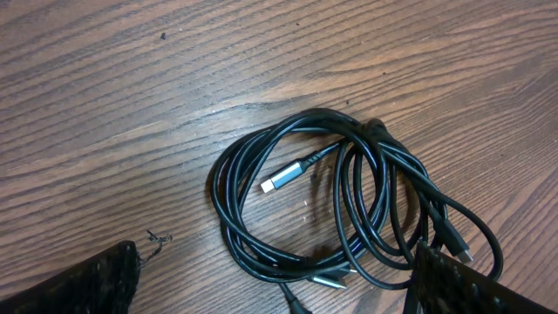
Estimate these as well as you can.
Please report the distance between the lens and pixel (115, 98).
Approx. 17.0 centimetres.
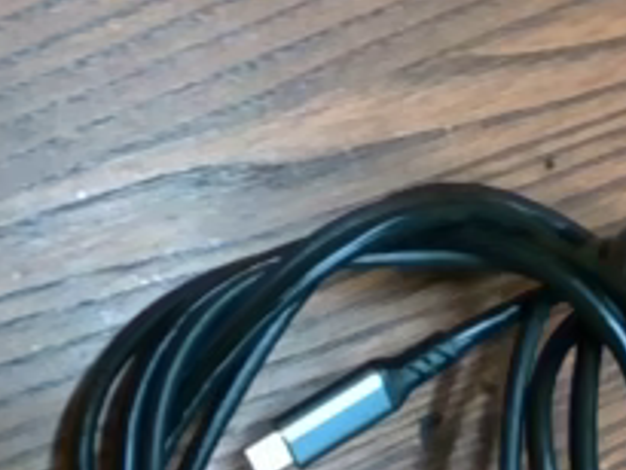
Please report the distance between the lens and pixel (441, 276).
Approx. 20.8 centimetres.
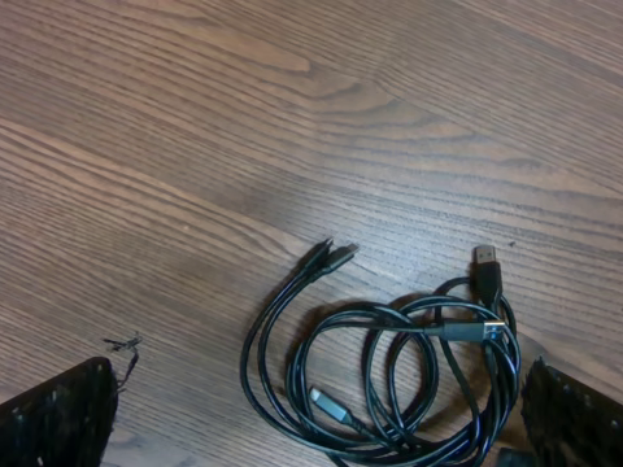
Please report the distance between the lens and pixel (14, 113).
Approx. 29.7 centimetres.
